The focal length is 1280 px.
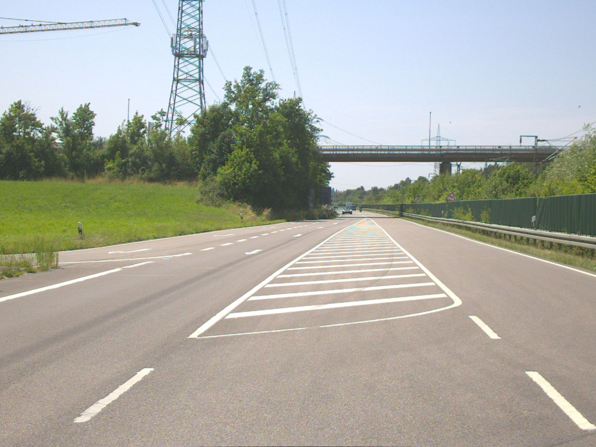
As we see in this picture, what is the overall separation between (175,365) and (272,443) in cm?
412

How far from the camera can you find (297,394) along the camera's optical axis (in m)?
10.4

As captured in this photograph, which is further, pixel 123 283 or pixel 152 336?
pixel 123 283

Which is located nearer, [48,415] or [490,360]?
[48,415]

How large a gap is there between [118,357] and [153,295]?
8783 mm

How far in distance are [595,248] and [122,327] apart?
23.2m

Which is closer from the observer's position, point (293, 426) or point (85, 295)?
point (293, 426)

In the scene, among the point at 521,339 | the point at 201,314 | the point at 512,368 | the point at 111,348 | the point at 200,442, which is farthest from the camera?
the point at 201,314

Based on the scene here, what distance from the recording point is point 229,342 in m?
14.2

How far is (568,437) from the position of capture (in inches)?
332

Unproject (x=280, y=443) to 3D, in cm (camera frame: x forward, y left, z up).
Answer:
(829, 11, -142)

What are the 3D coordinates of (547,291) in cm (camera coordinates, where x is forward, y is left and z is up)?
(2300, -449, -121)

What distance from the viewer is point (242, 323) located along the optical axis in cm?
1658

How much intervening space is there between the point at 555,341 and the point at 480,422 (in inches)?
223

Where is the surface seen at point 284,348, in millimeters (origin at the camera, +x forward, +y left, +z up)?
(13748, 150, -1342)

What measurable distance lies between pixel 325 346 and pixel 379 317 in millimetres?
3639

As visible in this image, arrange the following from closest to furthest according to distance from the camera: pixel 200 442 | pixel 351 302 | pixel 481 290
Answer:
pixel 200 442 → pixel 351 302 → pixel 481 290

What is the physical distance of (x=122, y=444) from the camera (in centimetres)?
819

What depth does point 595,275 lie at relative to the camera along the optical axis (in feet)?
92.0

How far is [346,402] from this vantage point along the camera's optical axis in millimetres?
10073

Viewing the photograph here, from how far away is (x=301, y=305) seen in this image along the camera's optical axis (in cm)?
1943

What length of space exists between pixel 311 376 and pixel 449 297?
32.7 feet

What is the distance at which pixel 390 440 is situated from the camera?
8.41m
